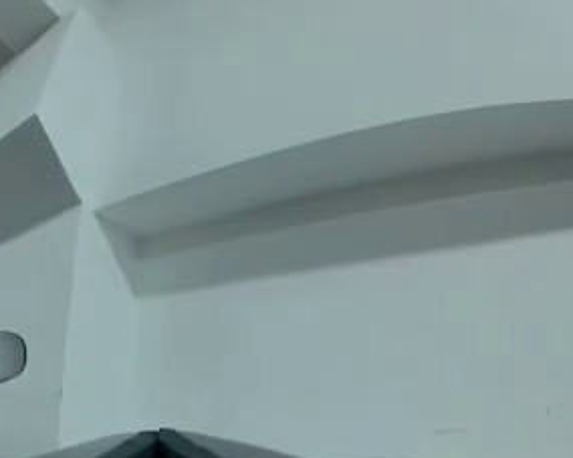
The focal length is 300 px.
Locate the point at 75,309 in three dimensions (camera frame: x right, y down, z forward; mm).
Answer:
(-346, 131, 414)

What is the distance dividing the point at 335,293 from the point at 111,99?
691 millimetres

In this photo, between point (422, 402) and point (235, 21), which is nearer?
point (422, 402)

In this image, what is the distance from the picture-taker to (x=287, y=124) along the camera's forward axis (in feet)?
1.68

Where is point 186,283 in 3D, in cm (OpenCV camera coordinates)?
(-19.9, 11.0, 59.7)

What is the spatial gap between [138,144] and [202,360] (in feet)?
1.49

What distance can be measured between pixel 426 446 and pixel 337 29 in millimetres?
735

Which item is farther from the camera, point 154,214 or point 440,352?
point 154,214

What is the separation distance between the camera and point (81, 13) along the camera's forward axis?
2.229 ft

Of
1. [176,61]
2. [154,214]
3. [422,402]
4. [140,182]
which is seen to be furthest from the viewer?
[176,61]

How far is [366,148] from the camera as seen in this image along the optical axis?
53.0 centimetres

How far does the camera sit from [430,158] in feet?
1.90

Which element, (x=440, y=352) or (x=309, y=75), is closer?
(x=440, y=352)

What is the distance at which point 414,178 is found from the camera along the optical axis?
61.6cm

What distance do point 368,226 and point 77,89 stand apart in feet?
2.25

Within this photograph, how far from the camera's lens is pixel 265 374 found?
1.631 feet

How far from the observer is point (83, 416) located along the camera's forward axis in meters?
0.36

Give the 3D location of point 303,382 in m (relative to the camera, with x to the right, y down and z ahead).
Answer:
(0.041, 0.248, 0.485)

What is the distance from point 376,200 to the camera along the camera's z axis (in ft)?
2.01

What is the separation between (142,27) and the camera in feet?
2.71

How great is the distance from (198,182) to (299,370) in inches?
14.34

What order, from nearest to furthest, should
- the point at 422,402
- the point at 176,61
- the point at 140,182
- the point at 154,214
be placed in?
the point at 422,402 → the point at 140,182 → the point at 154,214 → the point at 176,61

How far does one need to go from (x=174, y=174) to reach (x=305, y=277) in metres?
0.30
